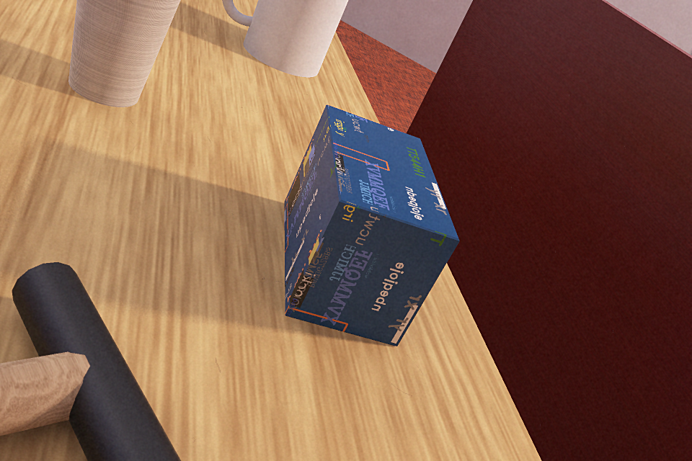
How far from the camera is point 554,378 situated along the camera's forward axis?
2.938 feet

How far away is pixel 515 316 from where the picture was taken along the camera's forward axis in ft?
3.28

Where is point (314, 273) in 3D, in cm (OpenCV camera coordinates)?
(-1.6, 2.2, 35.9)

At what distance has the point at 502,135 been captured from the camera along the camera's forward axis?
114.5 centimetres

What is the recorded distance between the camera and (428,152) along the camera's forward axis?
1379mm

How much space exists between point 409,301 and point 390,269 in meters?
0.02

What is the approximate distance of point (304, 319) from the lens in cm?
37.4

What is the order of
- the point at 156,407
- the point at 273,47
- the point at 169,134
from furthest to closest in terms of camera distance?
1. the point at 273,47
2. the point at 169,134
3. the point at 156,407

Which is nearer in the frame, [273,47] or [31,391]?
[31,391]

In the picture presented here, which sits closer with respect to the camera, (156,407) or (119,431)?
(119,431)

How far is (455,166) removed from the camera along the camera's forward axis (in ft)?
4.15

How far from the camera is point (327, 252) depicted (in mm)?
352

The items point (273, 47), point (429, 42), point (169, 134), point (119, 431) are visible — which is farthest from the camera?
point (429, 42)

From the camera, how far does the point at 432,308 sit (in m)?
0.44

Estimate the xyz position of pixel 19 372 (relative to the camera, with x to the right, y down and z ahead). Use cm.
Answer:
(-11.3, 4.9, 24.5)

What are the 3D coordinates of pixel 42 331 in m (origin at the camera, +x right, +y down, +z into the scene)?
(-0.116, 0.039, 0.272)

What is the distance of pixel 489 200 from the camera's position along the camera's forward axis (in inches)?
44.73

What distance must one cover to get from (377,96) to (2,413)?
2.73 meters

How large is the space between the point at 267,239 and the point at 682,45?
3.19m

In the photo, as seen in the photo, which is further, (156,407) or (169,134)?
(169,134)

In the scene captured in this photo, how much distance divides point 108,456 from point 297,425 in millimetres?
95

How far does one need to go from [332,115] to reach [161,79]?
195mm

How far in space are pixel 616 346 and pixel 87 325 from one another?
68.4 cm
